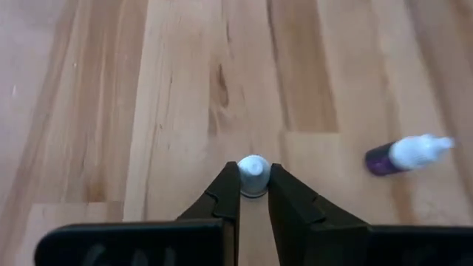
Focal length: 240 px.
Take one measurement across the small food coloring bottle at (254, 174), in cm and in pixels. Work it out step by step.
Actual span ≈ 2.0 cm
Opposite edges: (252, 154), (257, 197)
Span in pixels = √((257 − 252)² + (197 − 154)²) = 43 px
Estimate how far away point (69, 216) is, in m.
0.121
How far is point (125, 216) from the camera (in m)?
0.125
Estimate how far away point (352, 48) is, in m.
0.189
